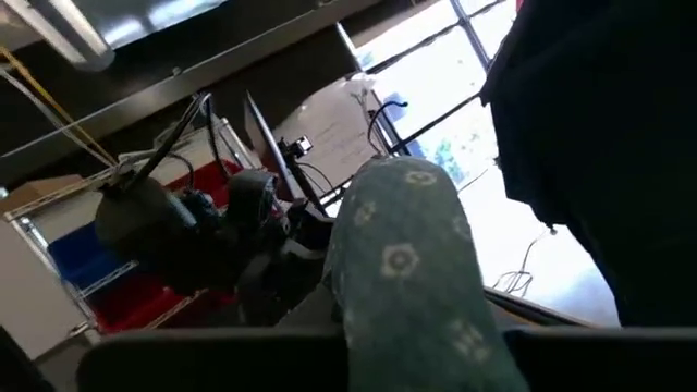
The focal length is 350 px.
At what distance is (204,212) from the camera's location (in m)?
0.350

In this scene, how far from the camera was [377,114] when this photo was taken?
3.471 metres

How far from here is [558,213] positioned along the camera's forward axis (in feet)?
2.006

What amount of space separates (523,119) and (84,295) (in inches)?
83.30

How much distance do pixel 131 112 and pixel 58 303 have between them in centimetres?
152.8

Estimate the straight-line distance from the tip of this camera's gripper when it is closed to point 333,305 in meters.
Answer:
0.045

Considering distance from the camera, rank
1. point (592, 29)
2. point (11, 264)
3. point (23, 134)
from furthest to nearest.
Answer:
point (23, 134) → point (11, 264) → point (592, 29)

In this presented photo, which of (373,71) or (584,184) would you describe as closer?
(584,184)

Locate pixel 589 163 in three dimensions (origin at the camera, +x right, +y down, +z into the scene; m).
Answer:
(0.349, -0.048, 0.508)

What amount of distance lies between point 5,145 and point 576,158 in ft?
10.487

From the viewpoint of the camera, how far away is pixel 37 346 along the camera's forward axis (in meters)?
1.486

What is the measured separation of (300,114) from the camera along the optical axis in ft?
10.424

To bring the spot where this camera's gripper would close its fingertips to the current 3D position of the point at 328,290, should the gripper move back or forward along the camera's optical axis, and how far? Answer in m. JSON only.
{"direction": "back", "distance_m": 0.037}

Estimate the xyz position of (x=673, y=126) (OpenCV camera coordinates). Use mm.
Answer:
(377, -82, 407)

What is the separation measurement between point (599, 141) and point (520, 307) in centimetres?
35.1

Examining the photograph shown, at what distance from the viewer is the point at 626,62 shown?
0.419m

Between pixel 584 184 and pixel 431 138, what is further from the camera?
pixel 431 138

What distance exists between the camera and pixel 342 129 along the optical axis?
3.324 meters

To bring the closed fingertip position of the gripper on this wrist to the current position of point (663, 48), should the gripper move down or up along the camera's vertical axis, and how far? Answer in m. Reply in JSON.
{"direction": "up", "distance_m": 0.184}

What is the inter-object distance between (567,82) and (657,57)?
0.097 m

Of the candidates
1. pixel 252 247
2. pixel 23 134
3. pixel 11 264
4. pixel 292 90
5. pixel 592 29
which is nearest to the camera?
pixel 252 247

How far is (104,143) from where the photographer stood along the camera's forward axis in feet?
8.442

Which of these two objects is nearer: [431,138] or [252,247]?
[252,247]

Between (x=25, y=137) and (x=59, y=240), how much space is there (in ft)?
3.618

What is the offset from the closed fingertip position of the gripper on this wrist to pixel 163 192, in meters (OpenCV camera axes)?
(-0.171, -0.023, 0.195)

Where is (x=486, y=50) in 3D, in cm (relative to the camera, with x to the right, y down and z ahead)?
(151.0, -161.7, 387.4)

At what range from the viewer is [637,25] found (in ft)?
1.320
